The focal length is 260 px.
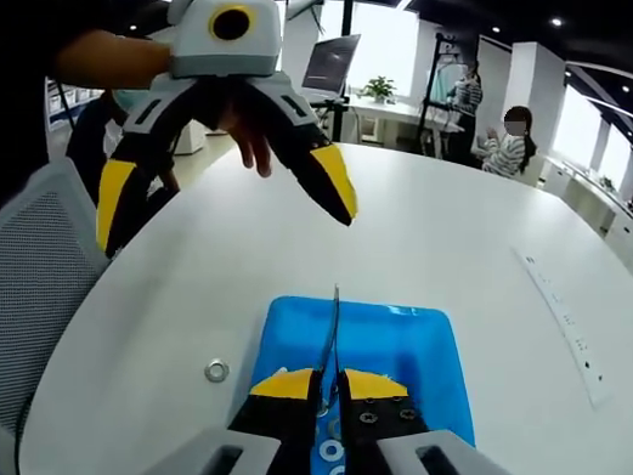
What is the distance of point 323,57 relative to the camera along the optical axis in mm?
794

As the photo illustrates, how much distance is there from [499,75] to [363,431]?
470.6 cm

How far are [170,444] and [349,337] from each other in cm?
15.6

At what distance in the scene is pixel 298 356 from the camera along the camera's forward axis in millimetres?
179

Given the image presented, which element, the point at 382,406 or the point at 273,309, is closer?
the point at 382,406

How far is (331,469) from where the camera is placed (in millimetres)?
109

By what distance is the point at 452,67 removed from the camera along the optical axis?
1337 mm

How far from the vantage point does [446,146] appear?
204.6cm

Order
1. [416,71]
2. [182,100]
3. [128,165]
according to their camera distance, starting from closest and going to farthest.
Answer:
1. [128,165]
2. [182,100]
3. [416,71]

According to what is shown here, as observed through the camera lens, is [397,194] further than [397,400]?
Yes

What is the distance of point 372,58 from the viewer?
3.177 metres

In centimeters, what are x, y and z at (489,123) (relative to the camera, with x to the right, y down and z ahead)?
(267.4, -187.6, 310.1)

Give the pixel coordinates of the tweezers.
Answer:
(335, 324)

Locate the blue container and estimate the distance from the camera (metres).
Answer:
[414, 348], 0.172 metres

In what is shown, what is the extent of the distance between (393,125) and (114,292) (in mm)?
2892

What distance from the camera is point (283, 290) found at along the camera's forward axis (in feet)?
0.790

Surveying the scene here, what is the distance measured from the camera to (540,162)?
2524mm

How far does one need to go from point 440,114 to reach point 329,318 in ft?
7.236

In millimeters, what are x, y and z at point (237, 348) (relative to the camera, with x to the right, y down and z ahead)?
(-64, 87, 185)
